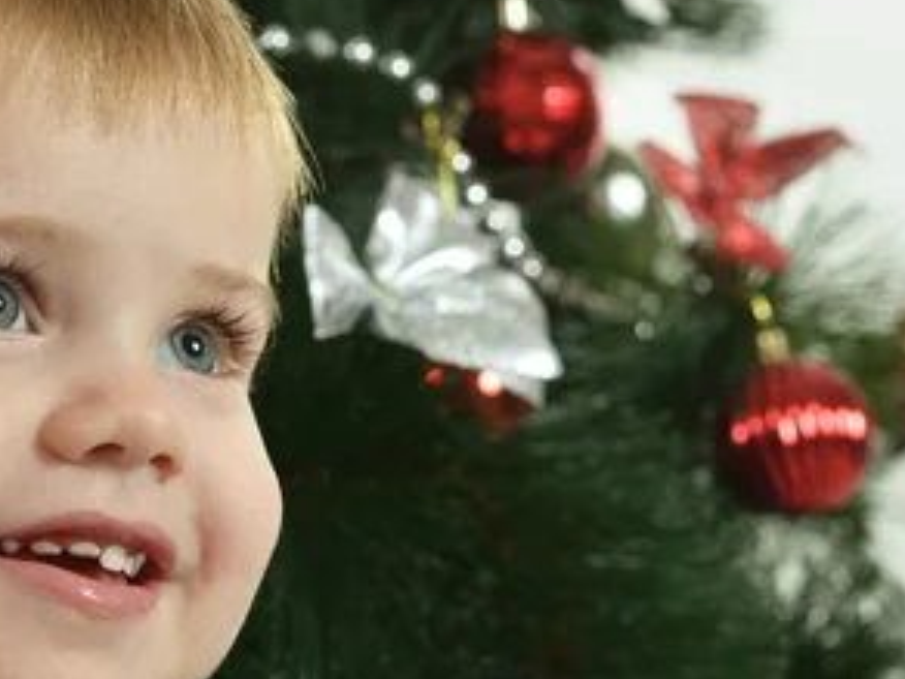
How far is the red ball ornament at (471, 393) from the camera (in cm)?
91.0
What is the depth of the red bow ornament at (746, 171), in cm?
108.0
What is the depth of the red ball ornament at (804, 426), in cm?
100.4
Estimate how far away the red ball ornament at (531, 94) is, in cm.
98.3
